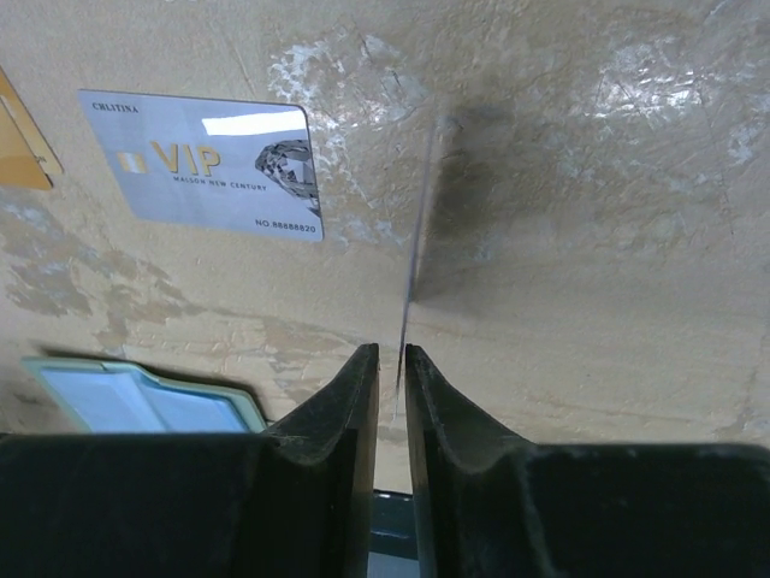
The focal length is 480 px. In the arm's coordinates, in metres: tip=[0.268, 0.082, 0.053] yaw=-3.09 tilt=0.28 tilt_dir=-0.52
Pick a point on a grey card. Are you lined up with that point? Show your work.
Grey card: pixel (194, 161)
Where the gripper would land: (418, 265)
Error right in the image ≈ -0.084 m
Error up in the image ≈ 0.035 m
Image right, in the arm's axes = (cos(yaw), sin(yaw)) = (cos(-3.09), sin(-3.09)) = (-0.999, -0.052)
Image up, in the arm's axes = (-sin(yaw), cos(yaw)) = (0.052, -0.999)
Move = error right × image right + error up × image up = -0.084 × (-0.999, -0.052) + 0.035 × (0.052, -0.999) = (0.086, -0.031) m
Target = tip + move = (0.268, 0.082) + (0.086, -0.031) = (0.354, 0.051) m
Length of the move = √(0.086² + (-0.031)²) = 0.091 m
Lined up (within 0.02 m)? 0.091 ≥ 0.02, so no
